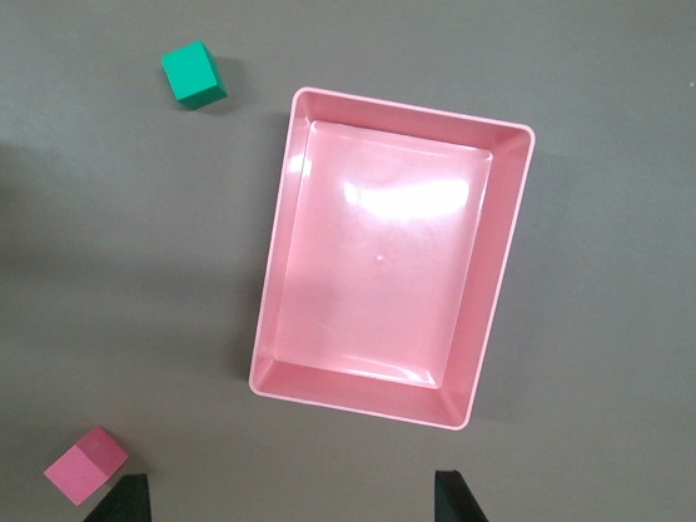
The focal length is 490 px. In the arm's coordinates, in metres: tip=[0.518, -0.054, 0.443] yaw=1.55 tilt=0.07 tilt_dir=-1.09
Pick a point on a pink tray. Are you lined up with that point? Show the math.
Pink tray: at (490, 302)
Spot straight below the gripper: (335, 296)
Error right in the image: about 0.166 m
Error up in the image: about 0.005 m
Image right, in the arm's axes = (cos(yaw), sin(yaw)) = (cos(1.55), sin(1.55)) = (0.021, 1.000)
Image up, in the arm's axes = (-sin(yaw), cos(yaw)) = (-1.000, 0.021)
Move = error right * image right + error up * image up = 0.166 * (0.021, 1.000) + 0.005 * (-1.000, 0.021) = (-0.002, 0.166) m
Goal = tip + move = (0.518, -0.054) + (-0.002, 0.166) = (0.516, 0.112) m
Distance to move = sqrt((-0.002)^2 + 0.166^2) = 0.166 m
Lined up (within 0.02 m)? 0.166 >= 0.02, so no
